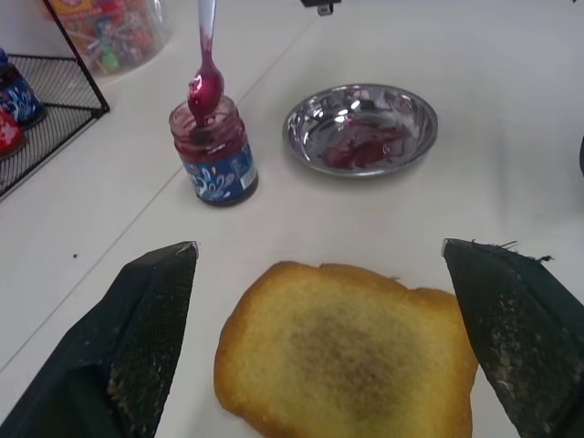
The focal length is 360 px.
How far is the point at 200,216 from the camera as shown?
1.027ft

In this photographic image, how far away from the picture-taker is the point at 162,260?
8.1 cm

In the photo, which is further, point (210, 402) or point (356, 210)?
point (356, 210)

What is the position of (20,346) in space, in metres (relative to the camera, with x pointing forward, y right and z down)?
(0.253, -0.186, 0.082)

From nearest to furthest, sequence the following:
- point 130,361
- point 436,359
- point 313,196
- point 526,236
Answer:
point 130,361
point 436,359
point 526,236
point 313,196

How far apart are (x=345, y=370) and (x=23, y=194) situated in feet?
1.20

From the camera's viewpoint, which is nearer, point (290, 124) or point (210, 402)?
point (210, 402)

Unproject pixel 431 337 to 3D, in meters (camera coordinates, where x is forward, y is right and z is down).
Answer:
(0.199, 0.078, 0.060)

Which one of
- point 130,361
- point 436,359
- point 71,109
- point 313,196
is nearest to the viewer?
point 130,361

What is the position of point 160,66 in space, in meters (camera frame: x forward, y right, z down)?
(0.533, -0.190, -0.240)

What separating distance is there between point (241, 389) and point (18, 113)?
1.483 feet

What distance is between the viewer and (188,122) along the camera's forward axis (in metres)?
0.27

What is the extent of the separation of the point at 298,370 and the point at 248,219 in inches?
5.50

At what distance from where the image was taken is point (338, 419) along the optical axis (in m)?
0.18

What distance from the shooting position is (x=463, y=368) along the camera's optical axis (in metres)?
0.19

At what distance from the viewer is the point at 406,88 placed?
401 millimetres

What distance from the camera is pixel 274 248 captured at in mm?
280

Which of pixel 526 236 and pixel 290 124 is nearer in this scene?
pixel 526 236

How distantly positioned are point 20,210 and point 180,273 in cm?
35.5

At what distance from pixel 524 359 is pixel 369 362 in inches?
5.34

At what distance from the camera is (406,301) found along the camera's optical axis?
21.4 centimetres

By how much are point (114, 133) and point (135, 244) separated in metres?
0.19

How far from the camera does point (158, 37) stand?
56.0 centimetres
